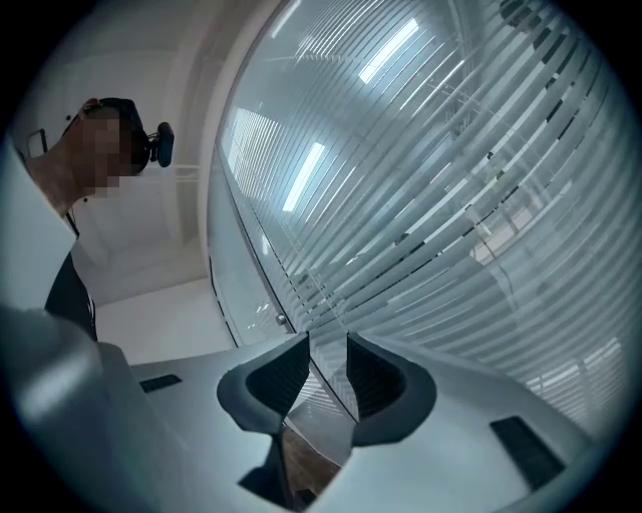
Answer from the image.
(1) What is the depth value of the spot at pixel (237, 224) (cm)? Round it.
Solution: 52 cm.
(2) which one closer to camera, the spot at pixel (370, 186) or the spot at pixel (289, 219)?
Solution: The spot at pixel (370, 186).
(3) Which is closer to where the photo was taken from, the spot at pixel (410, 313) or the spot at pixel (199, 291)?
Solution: The spot at pixel (410, 313).
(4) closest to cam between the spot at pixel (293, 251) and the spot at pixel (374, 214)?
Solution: The spot at pixel (374, 214).
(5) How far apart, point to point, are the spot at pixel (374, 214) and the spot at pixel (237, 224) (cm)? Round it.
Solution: 51 cm.
